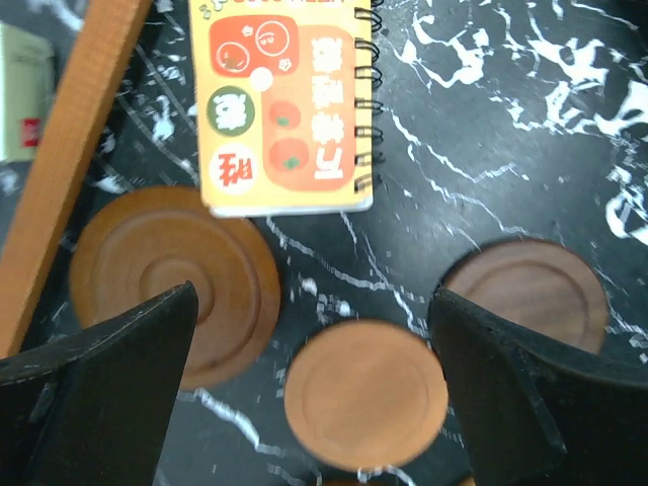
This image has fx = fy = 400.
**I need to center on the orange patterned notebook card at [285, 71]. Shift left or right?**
Measured against the claw, the orange patterned notebook card at [285, 71] lies left.

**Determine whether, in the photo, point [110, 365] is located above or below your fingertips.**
Point [110, 365] appears below the fingertips in the photo.

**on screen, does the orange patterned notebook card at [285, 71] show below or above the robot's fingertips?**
In the camera image, the orange patterned notebook card at [285, 71] is above the robot's fingertips.

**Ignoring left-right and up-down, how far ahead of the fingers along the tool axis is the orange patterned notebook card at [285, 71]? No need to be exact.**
For the fingertips to be even with the orange patterned notebook card at [285, 71], the arm must advance 9 cm.

